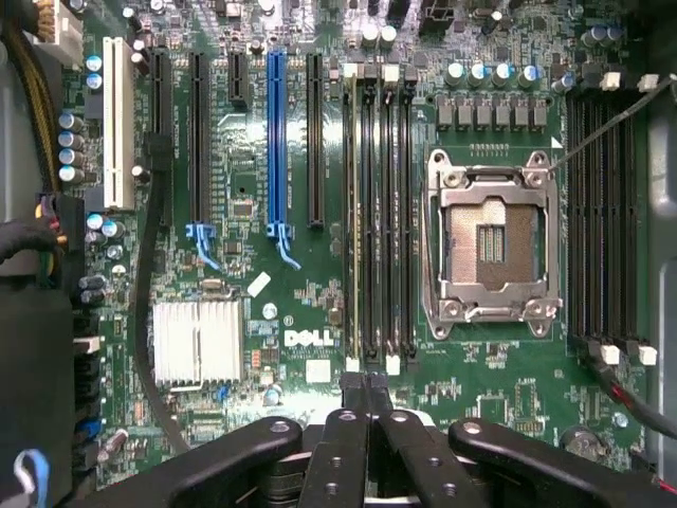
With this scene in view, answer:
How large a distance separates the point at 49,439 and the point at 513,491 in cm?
19.1

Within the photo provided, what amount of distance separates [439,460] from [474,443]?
0.014 metres

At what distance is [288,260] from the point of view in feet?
0.699

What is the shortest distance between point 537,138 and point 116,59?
0.747 ft

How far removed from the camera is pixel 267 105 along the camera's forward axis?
0.726ft

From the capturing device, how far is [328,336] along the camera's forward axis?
0.228 m

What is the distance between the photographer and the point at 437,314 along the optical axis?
22.8cm

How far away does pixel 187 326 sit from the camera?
22.0 cm

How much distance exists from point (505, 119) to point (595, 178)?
2.40 inches

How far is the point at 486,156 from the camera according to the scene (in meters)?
0.230

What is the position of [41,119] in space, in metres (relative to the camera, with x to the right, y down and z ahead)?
(-0.150, -0.071, 0.208)

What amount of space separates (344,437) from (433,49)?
8.36 inches

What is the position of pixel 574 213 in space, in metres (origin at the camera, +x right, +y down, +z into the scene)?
(0.131, -0.025, 0.227)

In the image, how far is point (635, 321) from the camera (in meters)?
0.230

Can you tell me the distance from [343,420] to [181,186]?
16.7cm

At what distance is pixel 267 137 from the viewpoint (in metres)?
0.223

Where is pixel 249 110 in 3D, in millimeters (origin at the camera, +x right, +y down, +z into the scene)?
(-48, -81, 226)

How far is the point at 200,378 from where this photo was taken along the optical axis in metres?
0.220
